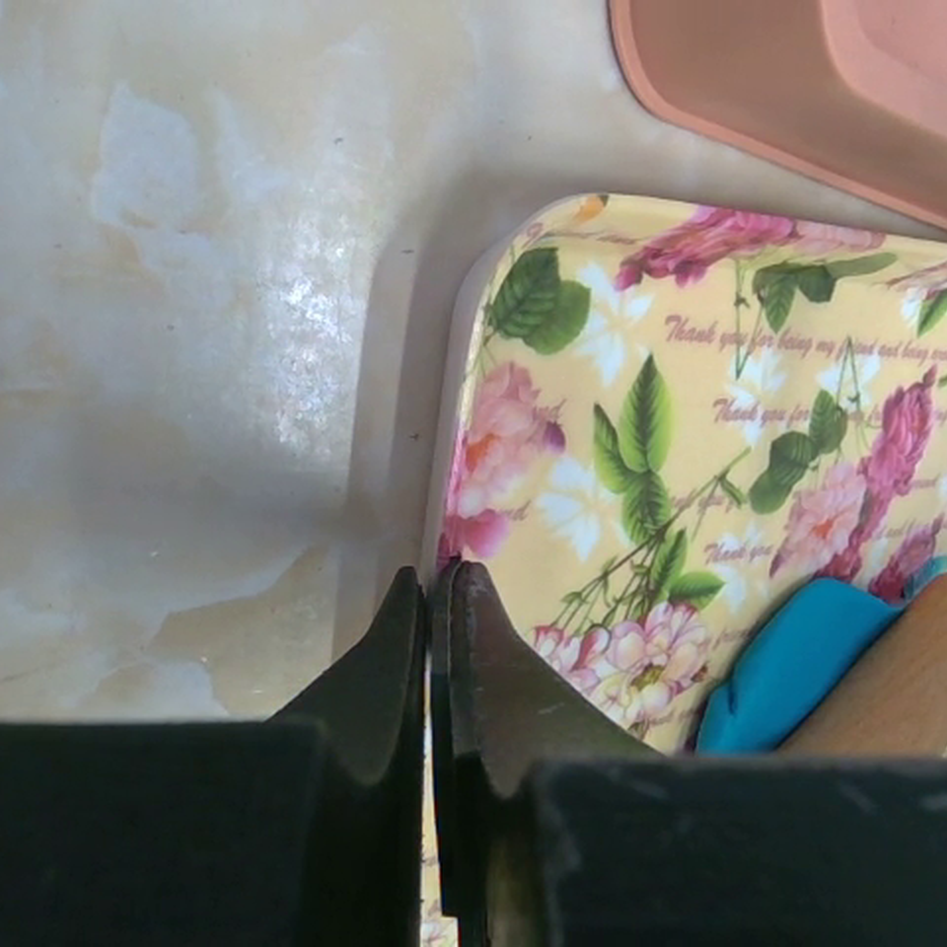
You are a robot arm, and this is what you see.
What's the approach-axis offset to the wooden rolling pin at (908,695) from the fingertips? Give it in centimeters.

1.8 centimeters

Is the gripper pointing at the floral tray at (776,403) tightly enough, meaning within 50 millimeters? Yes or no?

no

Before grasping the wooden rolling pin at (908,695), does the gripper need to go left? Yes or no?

no

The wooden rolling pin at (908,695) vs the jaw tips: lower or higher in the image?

lower

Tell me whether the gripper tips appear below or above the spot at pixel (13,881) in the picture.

above

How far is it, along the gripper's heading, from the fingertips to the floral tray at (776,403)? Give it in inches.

2.3 inches

